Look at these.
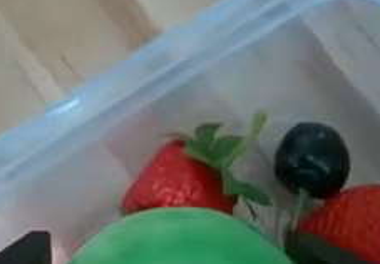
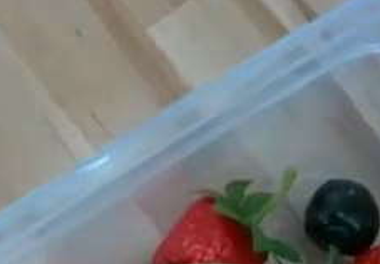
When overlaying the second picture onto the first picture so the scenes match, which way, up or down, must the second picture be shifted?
up
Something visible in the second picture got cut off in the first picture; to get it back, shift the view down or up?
up
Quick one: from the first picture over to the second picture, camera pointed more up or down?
up
